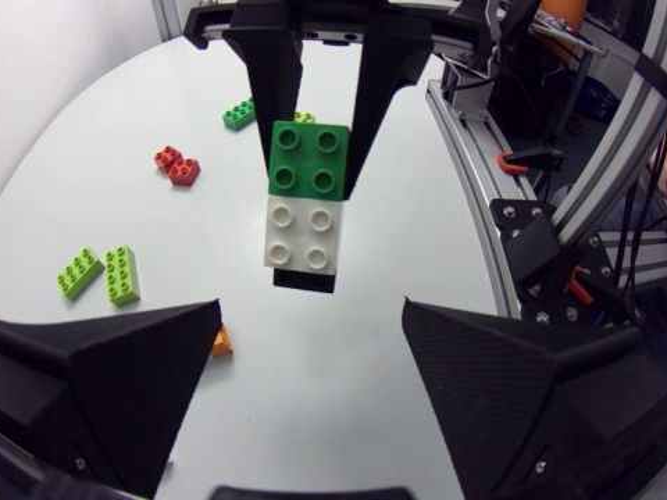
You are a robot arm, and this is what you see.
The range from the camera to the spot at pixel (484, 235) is 12.5 inches.
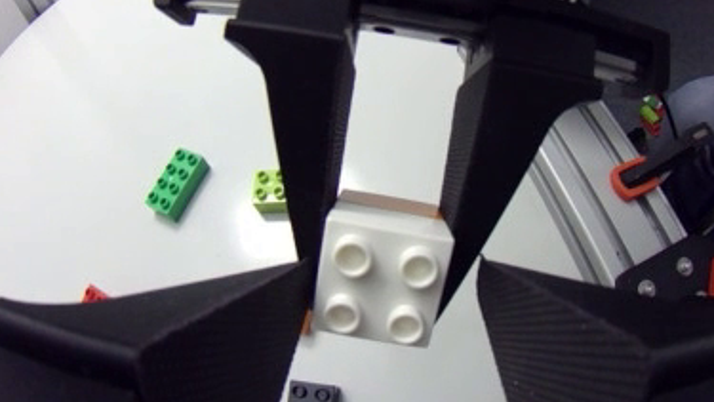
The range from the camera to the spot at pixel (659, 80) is 4.1 inches.
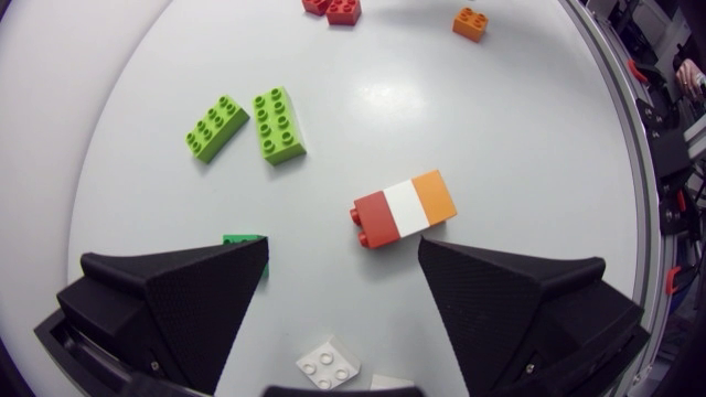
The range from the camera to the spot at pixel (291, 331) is 6.4 inches.
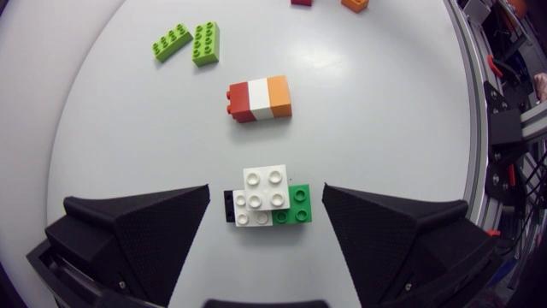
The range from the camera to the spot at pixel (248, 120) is 8.0 inches.
